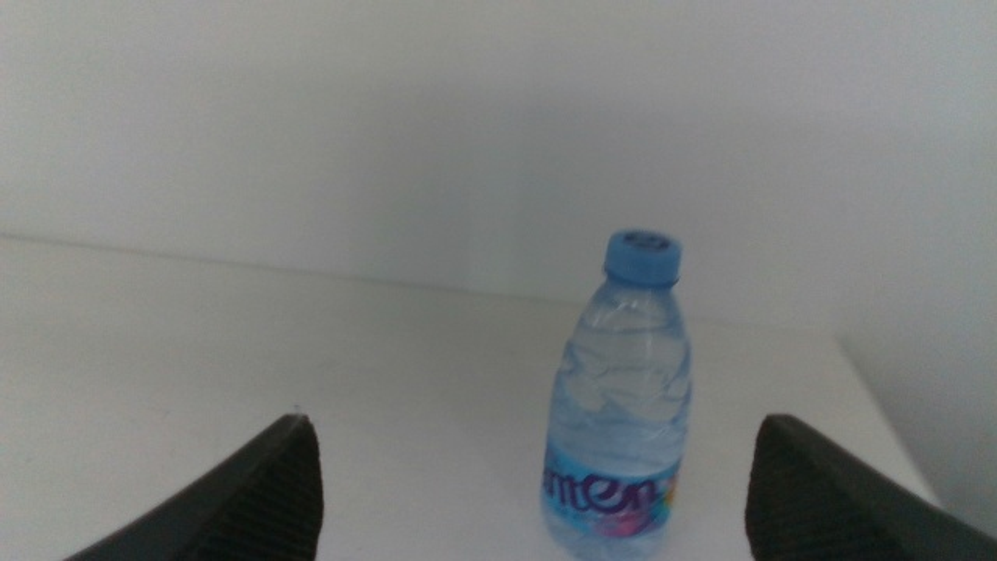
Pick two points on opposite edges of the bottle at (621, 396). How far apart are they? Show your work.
Physical span ≈ 6.4 cm
Endpoints: (552, 386), (691, 406)
Span in the image = √((691 - 552)² + (406 - 386)²) = 140 px
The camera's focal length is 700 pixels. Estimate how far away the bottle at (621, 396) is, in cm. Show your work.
Depth = focal length · physical span / span in the image = 700 · 6.4 / 140 = 32.0 cm
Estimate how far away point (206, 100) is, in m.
0.567
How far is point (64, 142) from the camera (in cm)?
59.9
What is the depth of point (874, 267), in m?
0.558
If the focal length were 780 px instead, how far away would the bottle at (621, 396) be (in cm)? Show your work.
Depth = focal length · physical span / span in the image = 780 · 6.4 / 140 = 35.7 cm
